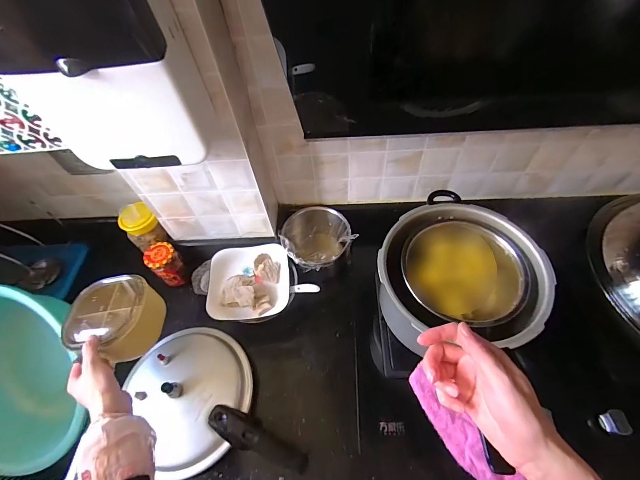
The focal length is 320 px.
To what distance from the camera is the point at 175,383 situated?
1.985ft

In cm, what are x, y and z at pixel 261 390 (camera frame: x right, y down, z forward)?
(-11.9, 30.8, 65.4)

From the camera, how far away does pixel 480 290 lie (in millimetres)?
556

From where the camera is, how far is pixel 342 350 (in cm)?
67.5

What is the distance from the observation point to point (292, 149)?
64.4cm

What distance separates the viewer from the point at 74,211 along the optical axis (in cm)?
75.2

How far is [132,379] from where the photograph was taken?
0.628 m

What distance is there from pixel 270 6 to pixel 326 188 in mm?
370

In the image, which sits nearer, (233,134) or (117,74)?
(117,74)

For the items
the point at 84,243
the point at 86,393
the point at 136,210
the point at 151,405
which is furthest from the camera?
the point at 84,243

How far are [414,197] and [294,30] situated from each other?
0.437m

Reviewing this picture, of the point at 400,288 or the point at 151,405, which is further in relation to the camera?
the point at 151,405

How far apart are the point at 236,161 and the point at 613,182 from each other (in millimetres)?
836

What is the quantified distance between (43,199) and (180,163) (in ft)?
1.565

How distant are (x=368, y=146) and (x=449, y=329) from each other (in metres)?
0.411

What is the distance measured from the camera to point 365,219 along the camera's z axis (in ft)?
2.564

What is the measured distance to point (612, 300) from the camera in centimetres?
51.4

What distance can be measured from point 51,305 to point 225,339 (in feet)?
1.150

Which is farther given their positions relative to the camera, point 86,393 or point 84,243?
point 84,243

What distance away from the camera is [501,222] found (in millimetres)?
560

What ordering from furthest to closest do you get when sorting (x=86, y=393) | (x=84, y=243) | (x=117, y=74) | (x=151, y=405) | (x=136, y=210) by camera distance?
(x=84, y=243), (x=136, y=210), (x=151, y=405), (x=86, y=393), (x=117, y=74)

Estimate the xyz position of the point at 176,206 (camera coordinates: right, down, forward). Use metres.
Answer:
(-0.290, -0.068, 0.646)

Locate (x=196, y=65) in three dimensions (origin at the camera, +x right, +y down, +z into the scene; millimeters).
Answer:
(-159, -225, 413)
